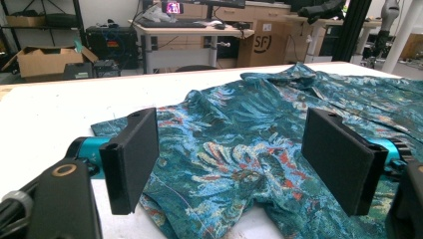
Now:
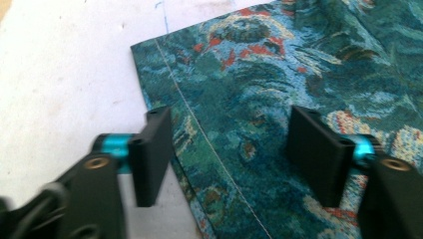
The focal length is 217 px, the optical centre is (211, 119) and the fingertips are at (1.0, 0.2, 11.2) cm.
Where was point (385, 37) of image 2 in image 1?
[229, 114]
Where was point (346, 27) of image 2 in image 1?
[211, 110]
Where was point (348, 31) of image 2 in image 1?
[212, 112]
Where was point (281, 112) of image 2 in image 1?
[180, 146]
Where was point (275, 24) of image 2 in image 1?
[178, 112]
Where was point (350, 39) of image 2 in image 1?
[214, 115]
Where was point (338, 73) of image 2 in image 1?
[210, 129]
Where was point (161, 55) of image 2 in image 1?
[111, 127]
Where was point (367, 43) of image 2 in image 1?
[221, 116]
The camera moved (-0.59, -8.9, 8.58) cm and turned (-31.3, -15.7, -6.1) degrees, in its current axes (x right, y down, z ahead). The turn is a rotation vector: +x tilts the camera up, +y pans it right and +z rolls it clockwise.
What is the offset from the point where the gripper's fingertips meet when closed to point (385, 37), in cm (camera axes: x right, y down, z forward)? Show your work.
Same point in image 1: (229, 114)
Lens distortion: small
Corrected for the turn = (229, 114) rotated by (31.3, 15.7, 6.1) degrees = (312, -20)
Shift in x = 312 - 385 = -73 px
Pixels from centre = 312 - 211 = 101 px
Depth = (focal length * move right - pixels from centre * move ahead) / shift = (217 * (-0.59) - 101 * 8.58) / (-73) = (-128.03 - 866.58) / (-73) = -994.61 / (-73) = 13.6 cm
Right of the camera = (x - centre x) * depth / focal length = (385 - 211) * 13.6 / 217 = 10.9 cm
Down from the camera = (y - centre y) * depth / focal length = (37 - 119) * 13.6 / 217 = -5.1 cm
From the fingertips = (right, down, depth) - fingertips = (10.9, -5.1, 13.6) - (1.0, 0.2, 11.2) = (9.9, -5.3, 2.4) cm
Between the fingers? no
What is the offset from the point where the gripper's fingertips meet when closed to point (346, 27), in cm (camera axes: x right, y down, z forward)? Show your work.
Same point in image 1: (211, 110)
Lens distortion: small
Corrected for the turn = (211, 110) rotated by (31.3, 15.7, 6.1) degrees = (289, -26)
Shift in x = 289 - 346 = -57 px
Pixels from centre = 289 - 211 = 78 px
Depth = (focal length * move right - pixels from centre * move ahead) / shift = (217 * (-0.59) - 78 * 8.58) / (-57) = (-128.03 - 669.24) / (-57) = -797.27 / (-57) = 14.0 cm
Right of the camera = (x - centre x) * depth / focal length = (346 - 211) * 14.0 / 217 = 8.7 cm
Down from the camera = (y - centre y) * depth / focal length = (27 - 119) * 14.0 / 217 = -5.9 cm
From the fingertips = (right, down, depth) - fingertips = (8.7, -5.9, 14.0) - (1.0, 0.2, 11.2) = (7.7, -6.1, 2.8) cm
Between the fingers? no
